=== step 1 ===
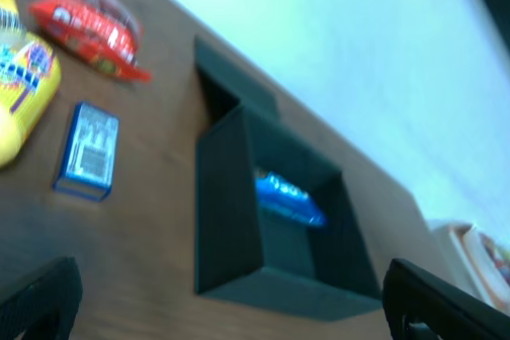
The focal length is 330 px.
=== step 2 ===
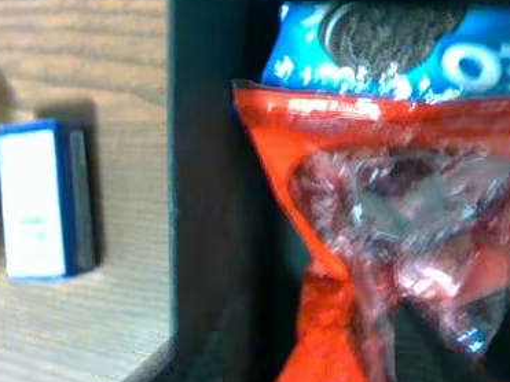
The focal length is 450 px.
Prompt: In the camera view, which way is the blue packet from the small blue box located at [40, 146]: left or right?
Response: right

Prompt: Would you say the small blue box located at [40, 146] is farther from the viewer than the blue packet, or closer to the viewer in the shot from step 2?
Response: farther

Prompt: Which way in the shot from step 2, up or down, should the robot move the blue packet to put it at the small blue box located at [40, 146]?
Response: down

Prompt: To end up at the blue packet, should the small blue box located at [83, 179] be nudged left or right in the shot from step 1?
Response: right

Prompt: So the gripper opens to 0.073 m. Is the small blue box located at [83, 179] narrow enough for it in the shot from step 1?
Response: yes

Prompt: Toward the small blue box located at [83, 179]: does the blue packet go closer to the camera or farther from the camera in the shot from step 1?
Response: closer

